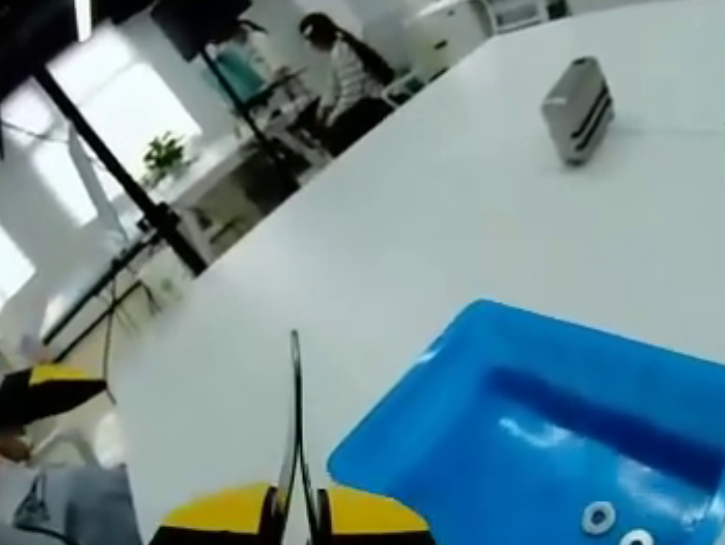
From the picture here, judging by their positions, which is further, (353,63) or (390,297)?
(353,63)

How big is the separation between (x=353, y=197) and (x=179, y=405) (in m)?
0.364

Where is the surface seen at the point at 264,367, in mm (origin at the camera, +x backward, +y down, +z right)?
(-391, 89, -90)

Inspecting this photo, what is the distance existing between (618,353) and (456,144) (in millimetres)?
455

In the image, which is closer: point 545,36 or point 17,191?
point 545,36

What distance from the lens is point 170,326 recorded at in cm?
60.2

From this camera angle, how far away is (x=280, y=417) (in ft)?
1.059

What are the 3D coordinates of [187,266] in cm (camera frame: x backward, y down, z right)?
(-90.3, -1.4, -38.1)

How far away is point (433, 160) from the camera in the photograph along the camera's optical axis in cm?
56.6

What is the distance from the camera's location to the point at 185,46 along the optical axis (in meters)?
1.721

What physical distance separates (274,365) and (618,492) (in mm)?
303

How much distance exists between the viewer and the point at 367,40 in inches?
88.42

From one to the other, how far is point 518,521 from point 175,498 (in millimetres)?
266

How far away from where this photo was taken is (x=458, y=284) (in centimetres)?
34.3

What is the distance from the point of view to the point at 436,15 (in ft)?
9.448

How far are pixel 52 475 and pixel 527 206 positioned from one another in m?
0.894

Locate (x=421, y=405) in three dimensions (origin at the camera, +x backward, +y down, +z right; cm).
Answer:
(-22.1, 6.9, 3.2)

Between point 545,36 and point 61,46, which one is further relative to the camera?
point 61,46

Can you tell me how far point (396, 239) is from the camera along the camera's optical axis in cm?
45.4

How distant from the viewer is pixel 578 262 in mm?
288

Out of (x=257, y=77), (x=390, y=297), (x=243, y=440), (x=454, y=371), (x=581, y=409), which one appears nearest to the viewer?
(x=581, y=409)

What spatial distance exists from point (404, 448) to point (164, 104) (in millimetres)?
4434

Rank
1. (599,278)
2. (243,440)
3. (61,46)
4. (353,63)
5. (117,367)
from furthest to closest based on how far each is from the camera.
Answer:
(61,46)
(353,63)
(117,367)
(243,440)
(599,278)
